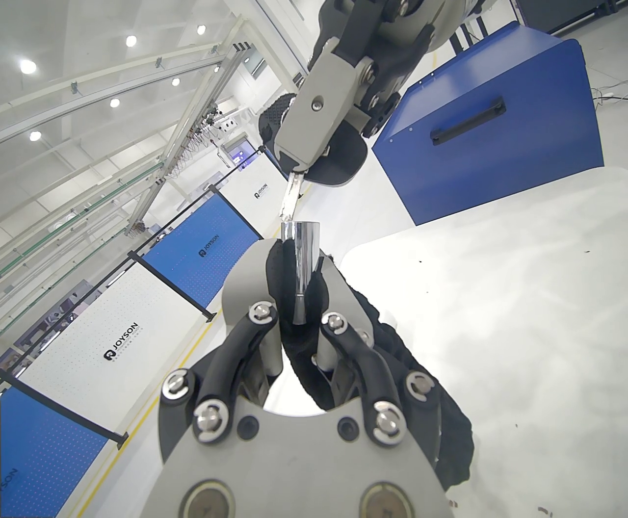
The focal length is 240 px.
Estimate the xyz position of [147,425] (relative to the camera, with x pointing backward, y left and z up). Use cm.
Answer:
(-205.7, 141.0, -149.7)

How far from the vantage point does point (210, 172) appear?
5775 mm

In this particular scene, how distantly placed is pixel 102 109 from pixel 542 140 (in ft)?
18.847

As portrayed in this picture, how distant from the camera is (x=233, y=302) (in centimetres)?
9.5

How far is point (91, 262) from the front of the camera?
466.8 centimetres

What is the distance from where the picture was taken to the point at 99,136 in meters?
4.245

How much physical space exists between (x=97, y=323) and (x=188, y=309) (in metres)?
0.899

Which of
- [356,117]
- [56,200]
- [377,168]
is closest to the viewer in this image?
[356,117]

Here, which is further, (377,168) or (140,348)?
(377,168)

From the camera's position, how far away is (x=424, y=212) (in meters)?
0.648

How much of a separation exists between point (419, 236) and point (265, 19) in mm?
5280

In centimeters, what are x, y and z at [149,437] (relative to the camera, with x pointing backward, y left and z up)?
(-186.7, 127.1, -146.9)

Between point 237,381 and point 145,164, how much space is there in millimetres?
6642

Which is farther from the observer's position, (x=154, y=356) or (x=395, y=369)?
(x=154, y=356)

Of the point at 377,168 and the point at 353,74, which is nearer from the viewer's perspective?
the point at 353,74

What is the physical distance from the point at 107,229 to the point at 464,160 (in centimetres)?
660.8

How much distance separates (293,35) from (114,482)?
630.3cm

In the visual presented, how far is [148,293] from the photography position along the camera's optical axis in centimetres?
257.9

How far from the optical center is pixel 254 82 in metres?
5.358

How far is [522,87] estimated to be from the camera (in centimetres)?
38.9

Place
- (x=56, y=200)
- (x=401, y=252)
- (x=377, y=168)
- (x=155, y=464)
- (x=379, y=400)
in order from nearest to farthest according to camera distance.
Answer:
(x=379, y=400)
(x=401, y=252)
(x=155, y=464)
(x=377, y=168)
(x=56, y=200)

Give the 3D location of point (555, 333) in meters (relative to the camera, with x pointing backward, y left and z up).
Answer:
(-0.263, -0.311, -0.086)

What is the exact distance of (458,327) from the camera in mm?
350
